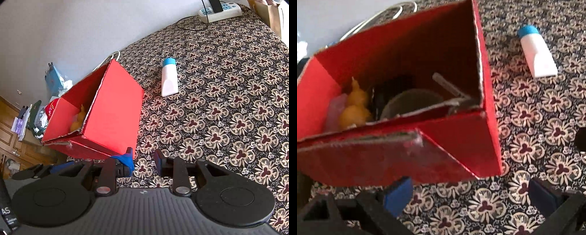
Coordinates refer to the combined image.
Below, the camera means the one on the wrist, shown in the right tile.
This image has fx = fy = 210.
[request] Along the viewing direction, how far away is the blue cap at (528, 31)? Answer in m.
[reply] 0.328
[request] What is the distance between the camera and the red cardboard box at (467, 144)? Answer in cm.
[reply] 17.1
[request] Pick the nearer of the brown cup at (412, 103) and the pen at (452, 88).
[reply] brown cup
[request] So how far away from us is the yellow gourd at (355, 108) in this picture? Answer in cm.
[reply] 28.5
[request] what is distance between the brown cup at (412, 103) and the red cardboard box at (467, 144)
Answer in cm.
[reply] 10.9
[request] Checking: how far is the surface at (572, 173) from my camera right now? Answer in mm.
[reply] 203
